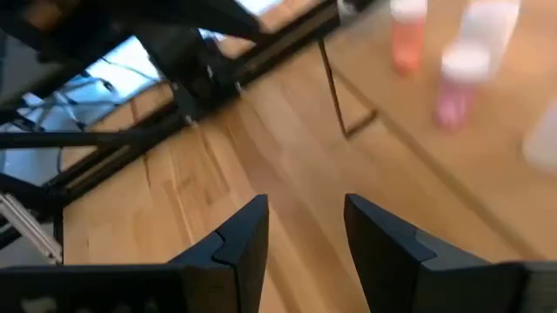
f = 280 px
In the camera image, which side of the gripper is the frosted white bottle located at (540, 142) on: left or right?

Right

To line up with the orange bottle located at (409, 38), should the gripper sidestep left or right?

Right

If you start at the frosted white bottle located at (540, 142) and move toward the orange bottle located at (409, 38) in the picture, do you go down or up?

Up

Does 13 in of forward motion overshoot the orange bottle located at (409, 38), in terms of where the gripper's fingertips end up? Answer yes or no.

Yes

